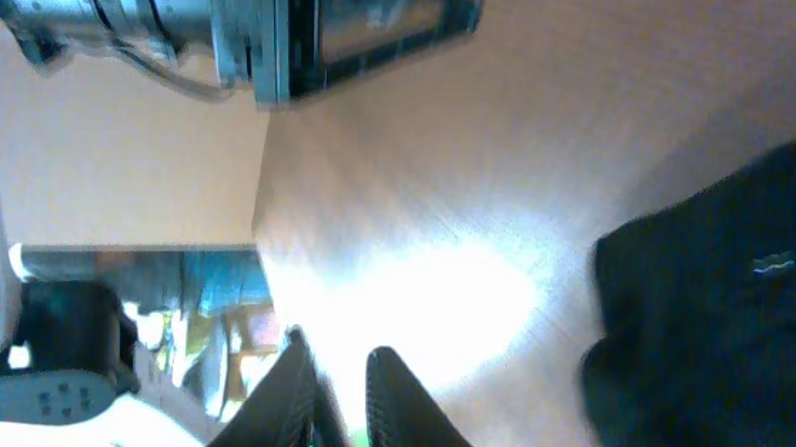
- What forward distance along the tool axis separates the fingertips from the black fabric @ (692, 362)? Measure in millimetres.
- 78 mm
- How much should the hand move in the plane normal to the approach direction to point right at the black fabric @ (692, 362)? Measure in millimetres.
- right: 151 mm, down: 74 mm
